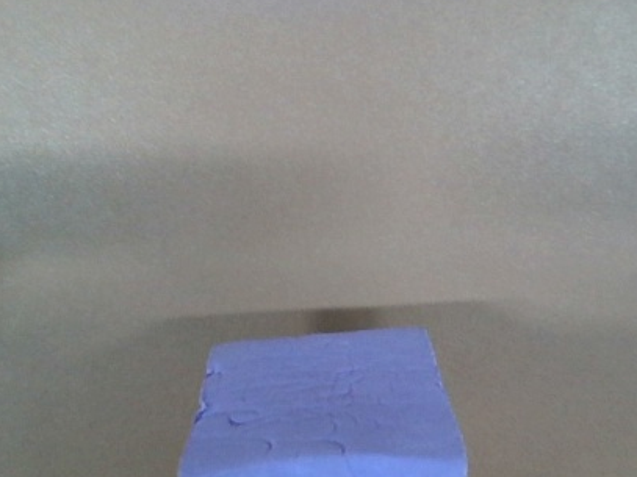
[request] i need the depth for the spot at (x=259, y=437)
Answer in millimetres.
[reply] I'd say 125mm.
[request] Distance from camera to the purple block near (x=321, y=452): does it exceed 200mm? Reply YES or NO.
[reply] NO
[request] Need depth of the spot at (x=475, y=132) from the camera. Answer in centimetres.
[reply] Depth: 19.9cm.
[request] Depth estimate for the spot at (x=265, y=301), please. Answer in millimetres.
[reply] Estimated at 215mm.
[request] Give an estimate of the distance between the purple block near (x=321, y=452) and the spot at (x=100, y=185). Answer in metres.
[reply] Best guess: 0.135m.
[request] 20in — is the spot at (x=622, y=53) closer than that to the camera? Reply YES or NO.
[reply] YES
